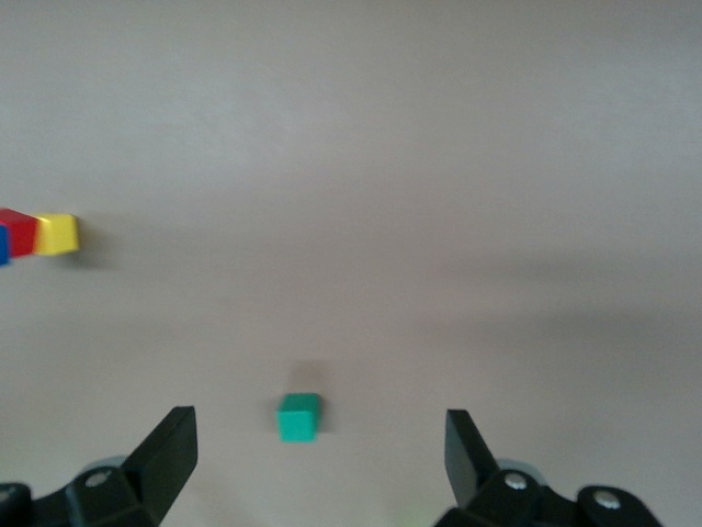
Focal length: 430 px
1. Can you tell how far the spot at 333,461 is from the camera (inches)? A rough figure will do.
26 in
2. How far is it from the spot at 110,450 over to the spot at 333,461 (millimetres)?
369 mm
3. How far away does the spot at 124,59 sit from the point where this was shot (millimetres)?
545 mm
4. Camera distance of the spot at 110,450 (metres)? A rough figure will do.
0.69 m
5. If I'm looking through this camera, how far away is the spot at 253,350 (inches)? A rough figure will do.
24 in
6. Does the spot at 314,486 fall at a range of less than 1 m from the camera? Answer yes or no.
yes
